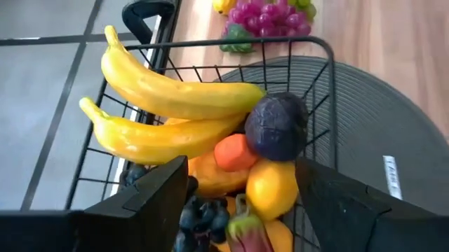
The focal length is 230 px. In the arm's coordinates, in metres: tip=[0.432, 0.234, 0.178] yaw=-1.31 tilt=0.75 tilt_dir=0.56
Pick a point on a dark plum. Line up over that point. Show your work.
Dark plum: at (276, 129)
Where the gripper would land: (269, 189)
Offset right in the image ≈ 0.012 m
Offset up in the image ≈ 0.043 m
Image right, in the arm's axes = (cos(yaw), sin(yaw)) = (cos(-1.31), sin(-1.31)) = (0.258, -0.966)
Image up, in the arm's axes = (-sin(yaw), cos(yaw)) = (0.966, 0.258)
Move = offset right × image right + offset up × image up = 0.012 × (0.258, -0.966) + 0.043 × (0.966, 0.258) = (0.045, 0.000) m
Target = tip + move = (0.432, 0.234) + (0.045, 0.000) = (0.477, 0.234) m
Length of the move = √(0.045² + 0.000²) = 0.045 m
Lined up before the move (within 0.02 m)? 0.045 ≥ 0.02, so no
